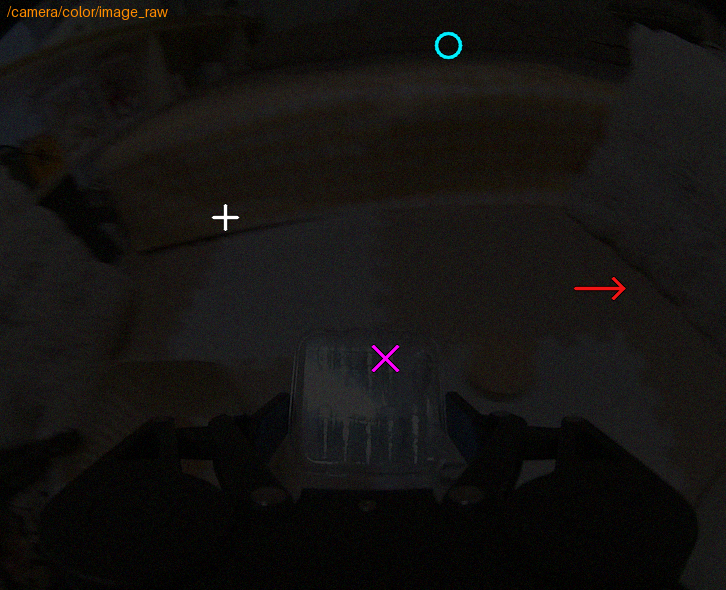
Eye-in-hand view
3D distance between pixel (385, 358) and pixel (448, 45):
1485 mm.
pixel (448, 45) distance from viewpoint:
1044 mm.
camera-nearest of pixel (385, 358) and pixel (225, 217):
Pixel (385, 358).
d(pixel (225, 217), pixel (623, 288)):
638 mm.
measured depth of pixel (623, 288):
349 mm.
